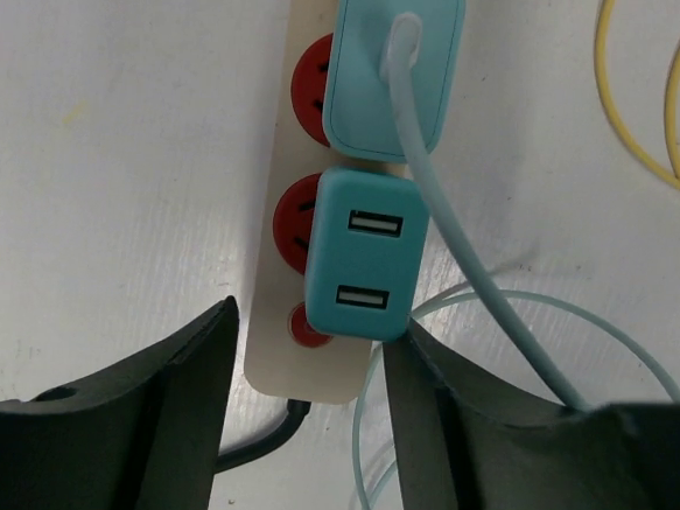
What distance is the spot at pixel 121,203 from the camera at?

18.3 centimetres.

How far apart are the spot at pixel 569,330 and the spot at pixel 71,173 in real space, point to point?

21.8 centimetres.

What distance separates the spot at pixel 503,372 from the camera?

20.1 centimetres.

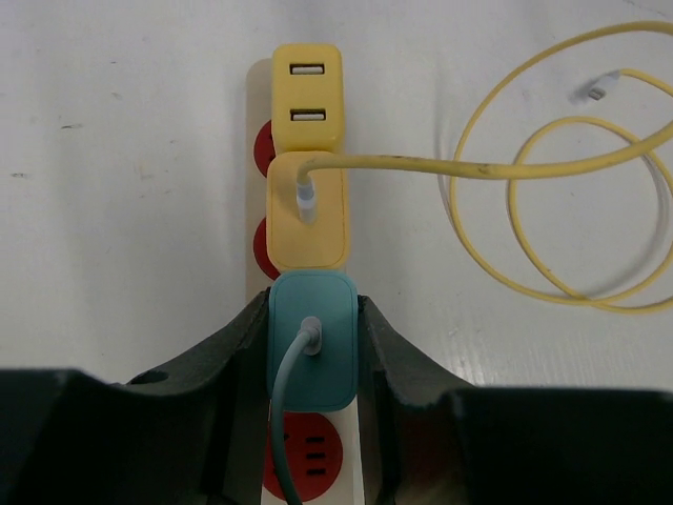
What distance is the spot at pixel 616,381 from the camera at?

21.0 centimetres.

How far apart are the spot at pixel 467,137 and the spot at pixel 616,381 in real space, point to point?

15.0 centimetres.

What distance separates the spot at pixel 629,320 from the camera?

21.5 centimetres.

